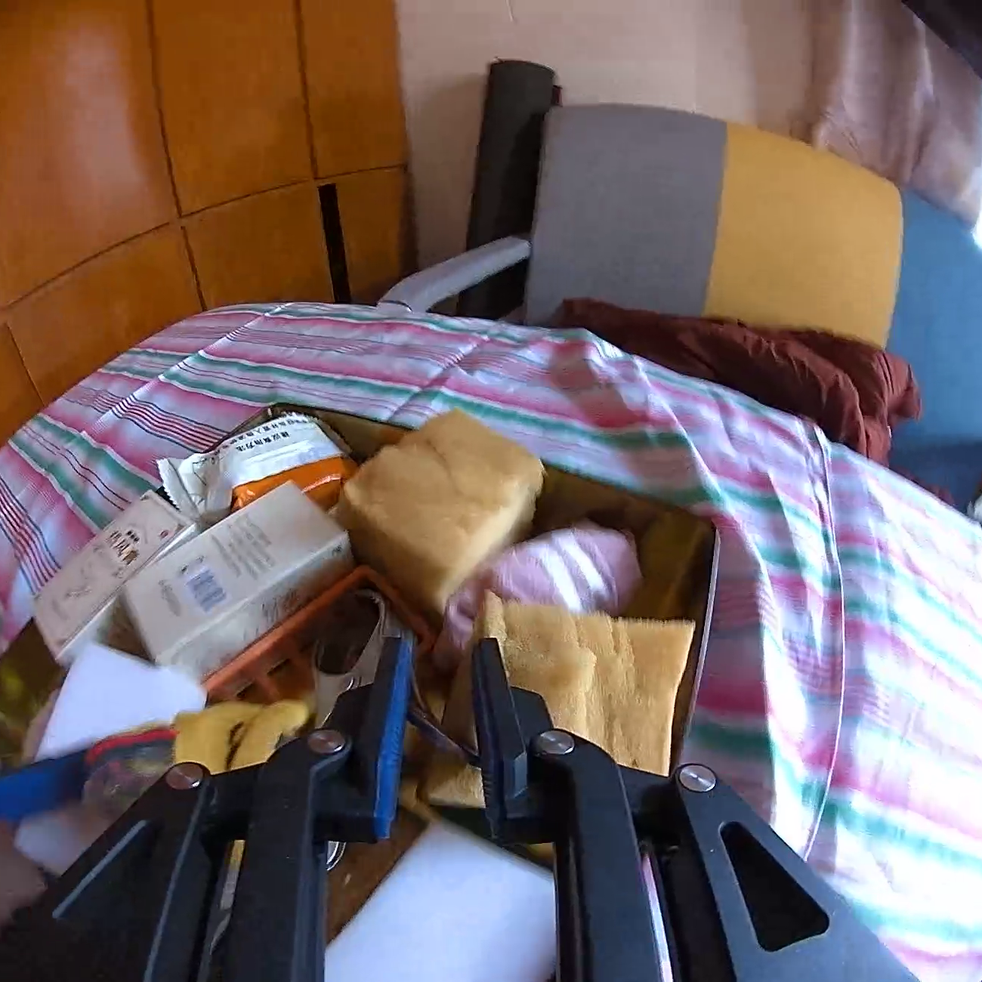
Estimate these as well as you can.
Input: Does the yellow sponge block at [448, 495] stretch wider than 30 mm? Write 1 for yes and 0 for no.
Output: 1
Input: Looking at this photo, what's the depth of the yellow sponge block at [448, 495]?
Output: Approx. 175 mm.
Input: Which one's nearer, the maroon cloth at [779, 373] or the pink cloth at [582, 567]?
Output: The pink cloth.
